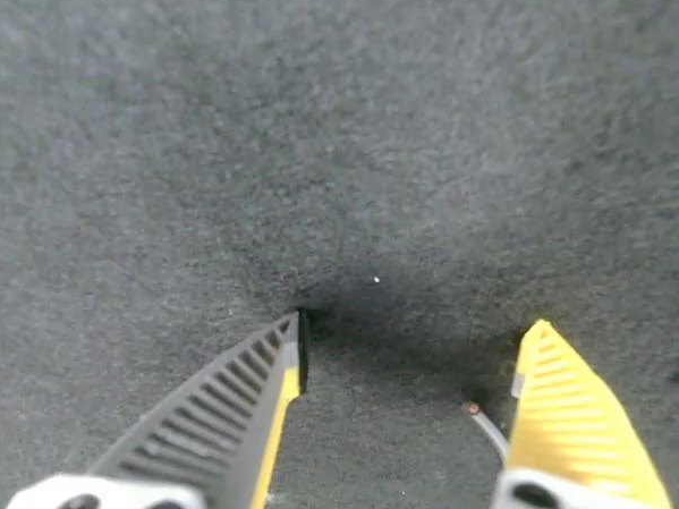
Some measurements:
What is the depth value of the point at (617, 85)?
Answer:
Maybe 5.5 in.
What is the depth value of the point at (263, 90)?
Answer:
Maybe 5.9 in.
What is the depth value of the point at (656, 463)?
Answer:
Maybe 9.8 in.
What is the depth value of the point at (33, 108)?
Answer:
Maybe 6.3 in.
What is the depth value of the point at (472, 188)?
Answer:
Maybe 6.5 in.
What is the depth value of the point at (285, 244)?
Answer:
Maybe 7.3 in.
